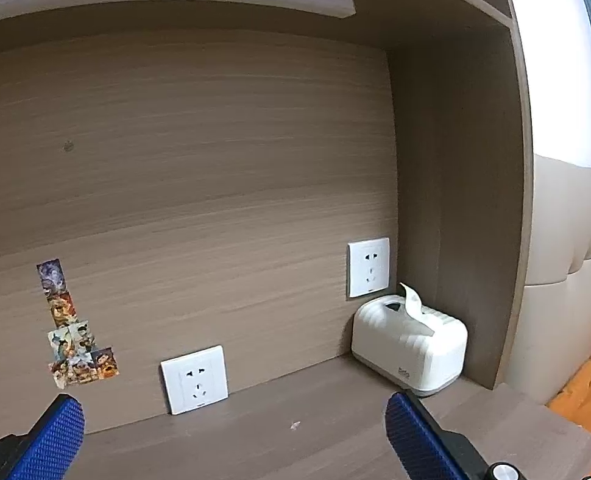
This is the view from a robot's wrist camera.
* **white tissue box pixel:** 408,345
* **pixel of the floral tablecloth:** can't see any floral tablecloth
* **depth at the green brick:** not in the image
